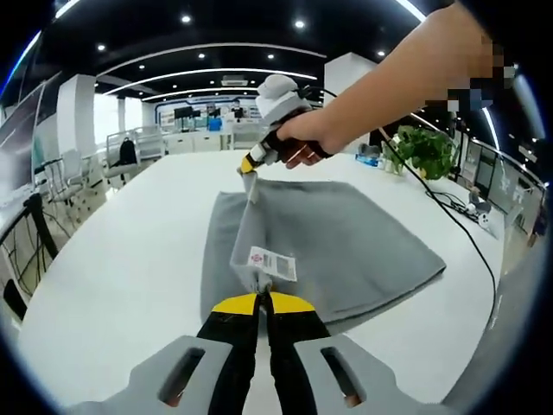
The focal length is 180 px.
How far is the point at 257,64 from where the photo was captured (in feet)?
13.127

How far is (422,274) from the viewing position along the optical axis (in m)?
0.199

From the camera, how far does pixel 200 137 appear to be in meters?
2.565

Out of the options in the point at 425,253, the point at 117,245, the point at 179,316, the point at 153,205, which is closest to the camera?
the point at 179,316

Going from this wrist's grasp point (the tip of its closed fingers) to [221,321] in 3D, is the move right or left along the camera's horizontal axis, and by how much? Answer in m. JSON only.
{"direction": "left", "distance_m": 0.022}

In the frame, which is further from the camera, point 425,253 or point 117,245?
point 425,253

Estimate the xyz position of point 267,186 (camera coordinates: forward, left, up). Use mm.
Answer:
(459, 9, 62)

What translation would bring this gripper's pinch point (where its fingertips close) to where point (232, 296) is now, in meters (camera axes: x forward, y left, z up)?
(0.054, 0.039, -0.041)

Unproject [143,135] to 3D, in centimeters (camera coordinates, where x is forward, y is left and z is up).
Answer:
(226.6, 206.9, 123.2)

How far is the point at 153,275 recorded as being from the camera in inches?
7.34

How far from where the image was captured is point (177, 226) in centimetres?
29.0

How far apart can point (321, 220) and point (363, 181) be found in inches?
15.16

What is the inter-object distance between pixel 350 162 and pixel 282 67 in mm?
5130

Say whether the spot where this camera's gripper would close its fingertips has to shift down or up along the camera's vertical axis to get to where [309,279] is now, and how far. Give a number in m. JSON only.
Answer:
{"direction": "down", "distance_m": 0.032}

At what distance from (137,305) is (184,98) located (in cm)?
737.9

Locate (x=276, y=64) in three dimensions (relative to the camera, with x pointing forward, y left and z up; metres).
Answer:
(3.984, -0.144, 4.169)

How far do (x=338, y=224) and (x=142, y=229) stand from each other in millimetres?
363

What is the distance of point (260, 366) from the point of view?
11.2 centimetres

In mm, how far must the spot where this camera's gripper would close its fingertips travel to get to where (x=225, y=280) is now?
95

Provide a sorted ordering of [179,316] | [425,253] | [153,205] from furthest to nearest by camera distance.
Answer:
[153,205], [425,253], [179,316]

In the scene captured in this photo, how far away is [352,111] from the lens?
18.2 cm

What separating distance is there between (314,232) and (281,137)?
0.167 metres

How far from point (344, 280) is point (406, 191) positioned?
1.937ft

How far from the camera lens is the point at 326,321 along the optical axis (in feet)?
0.508

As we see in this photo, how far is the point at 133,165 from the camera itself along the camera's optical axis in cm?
202.3

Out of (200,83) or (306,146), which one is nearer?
(306,146)

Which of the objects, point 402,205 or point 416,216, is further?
point 402,205
